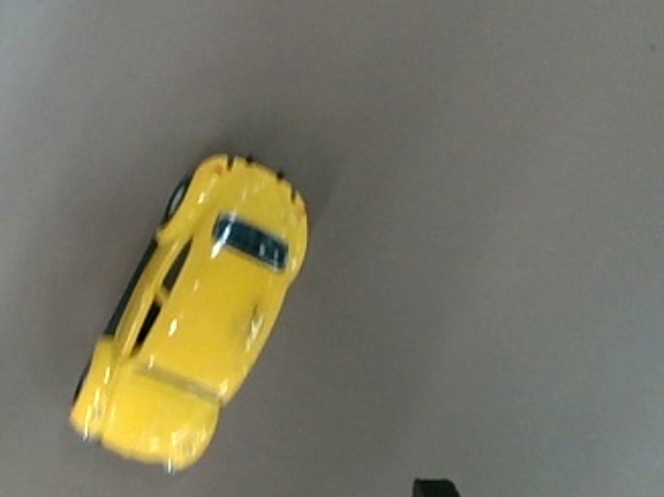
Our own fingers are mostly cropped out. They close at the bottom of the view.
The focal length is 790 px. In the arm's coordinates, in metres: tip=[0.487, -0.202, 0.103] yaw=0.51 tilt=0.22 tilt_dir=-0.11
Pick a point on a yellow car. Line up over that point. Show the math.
Yellow car: pixel (187, 331)
Where the gripper would land: (151, 350)
Offset right in the image ~ 0.011 m
Offset up in the image ~ 0.006 m
Image right, in the arm's axes = (cos(yaw), sin(yaw)) = (cos(0.51), sin(0.51)) = (0.873, 0.488)
Image up, in the arm's axes = (-sin(yaw), cos(yaw)) = (-0.488, 0.873)
Move = offset right * image right + offset up * image up = 0.011 * (0.873, 0.488) + 0.006 * (-0.488, 0.873) = (0.007, 0.011) m
New position = tip + move = (0.487, -0.202) + (0.007, 0.011) = (0.494, -0.191) m
Distance to move = sqrt(0.007**2 + 0.011**2) = 0.013 m
Lined up before the move (within 0.02 m)? 0.013 < 0.02, so yes
